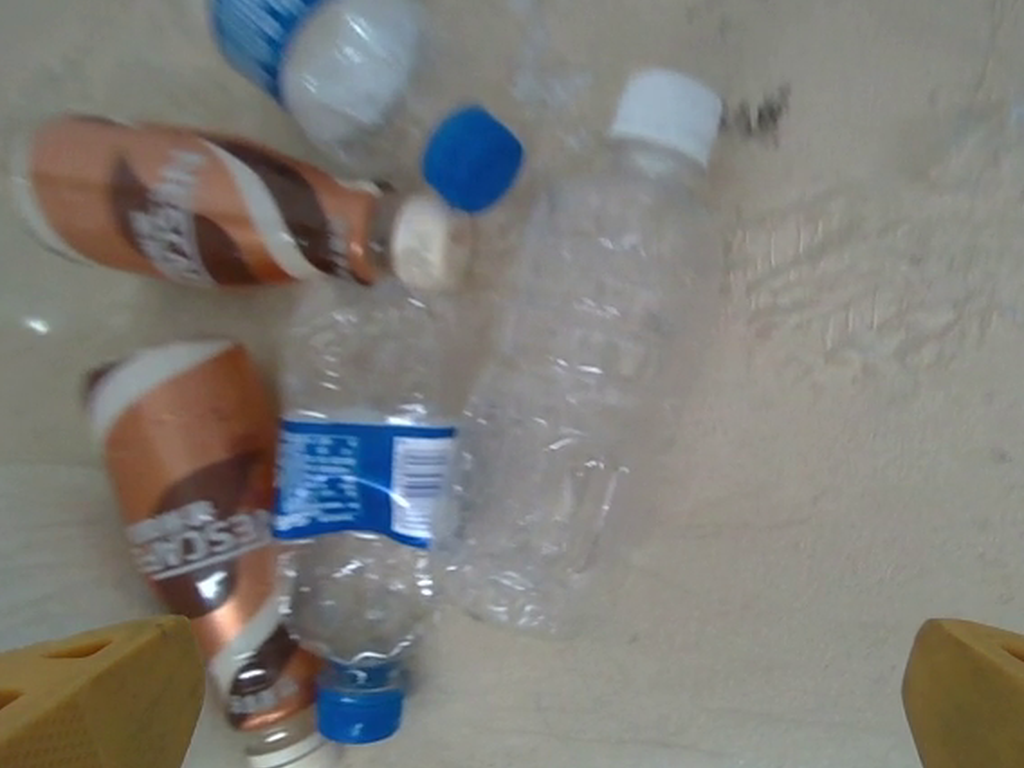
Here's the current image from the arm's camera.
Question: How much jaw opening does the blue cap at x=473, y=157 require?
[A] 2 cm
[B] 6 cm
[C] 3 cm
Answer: C

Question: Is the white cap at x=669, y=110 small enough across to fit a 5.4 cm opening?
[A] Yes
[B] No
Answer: A

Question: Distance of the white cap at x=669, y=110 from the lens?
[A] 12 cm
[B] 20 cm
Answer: B

